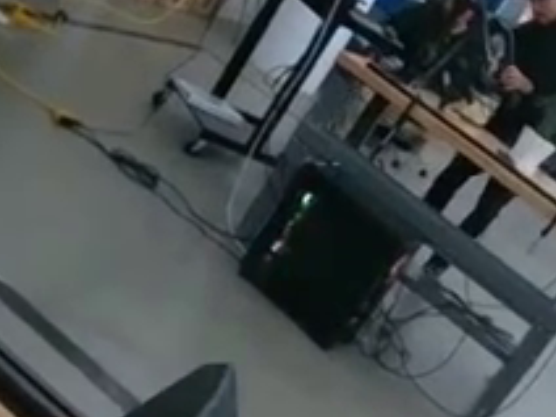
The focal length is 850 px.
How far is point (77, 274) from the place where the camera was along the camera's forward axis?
2.51 m

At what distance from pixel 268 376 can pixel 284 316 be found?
0.44 metres

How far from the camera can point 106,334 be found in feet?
7.62

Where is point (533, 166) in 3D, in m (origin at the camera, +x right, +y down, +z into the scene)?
(0.969, -0.157, 3.146)

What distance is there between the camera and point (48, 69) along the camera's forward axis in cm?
383.1

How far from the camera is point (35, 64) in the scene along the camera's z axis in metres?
3.79

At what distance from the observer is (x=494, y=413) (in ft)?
10.28

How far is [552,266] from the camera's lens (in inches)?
124.35

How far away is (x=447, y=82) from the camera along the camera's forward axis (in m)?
3.39

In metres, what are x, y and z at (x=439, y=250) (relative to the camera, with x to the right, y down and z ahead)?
(0.565, 0.147, 2.916)

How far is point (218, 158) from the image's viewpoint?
3982 millimetres

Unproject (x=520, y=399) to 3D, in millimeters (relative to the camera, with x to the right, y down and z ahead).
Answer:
(1046, 823, 3542)

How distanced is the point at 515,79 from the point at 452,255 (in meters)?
0.90

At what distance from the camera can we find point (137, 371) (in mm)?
2253
